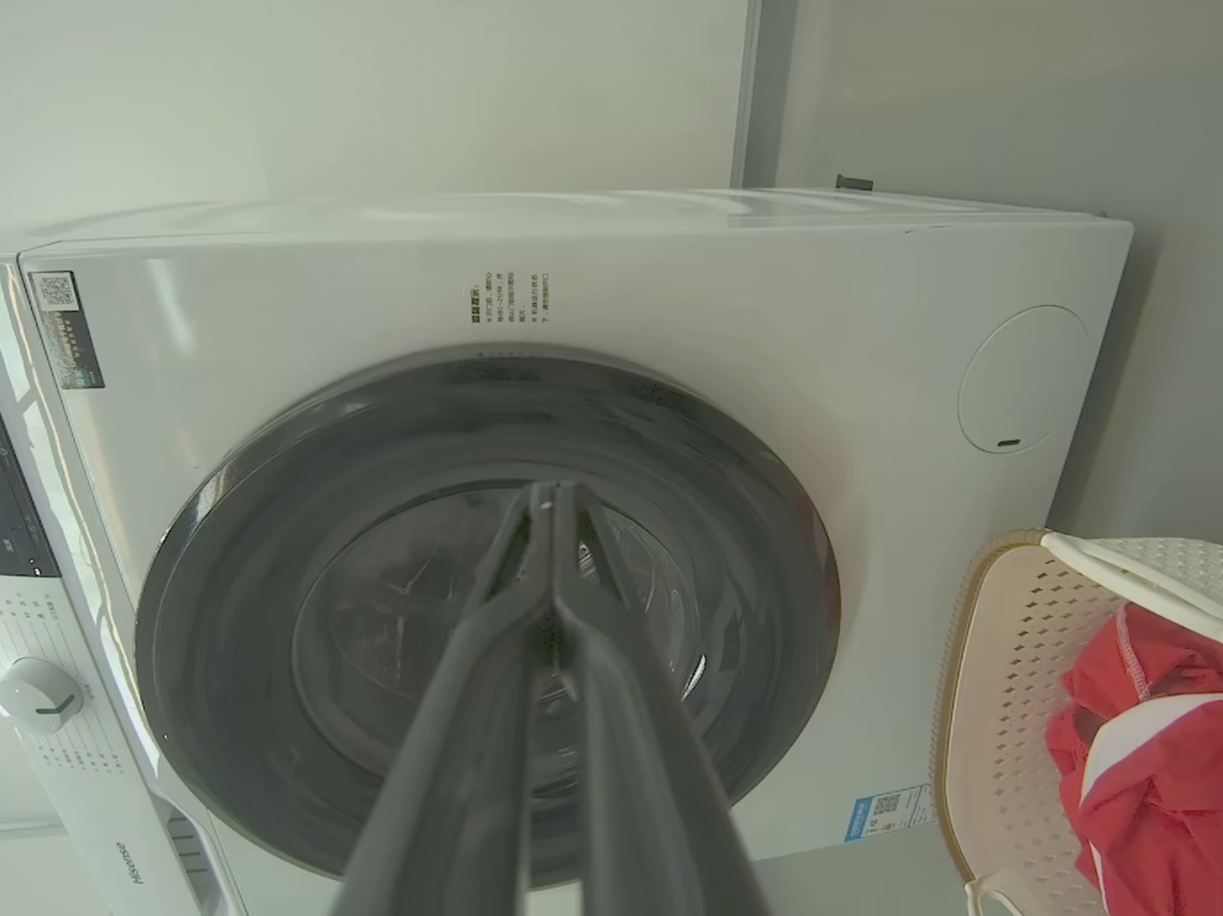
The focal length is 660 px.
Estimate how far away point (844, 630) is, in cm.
53.8
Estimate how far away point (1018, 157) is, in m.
0.56
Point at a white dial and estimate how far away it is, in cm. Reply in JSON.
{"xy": [39, 699], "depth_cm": 47.7}
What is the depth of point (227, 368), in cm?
39.4
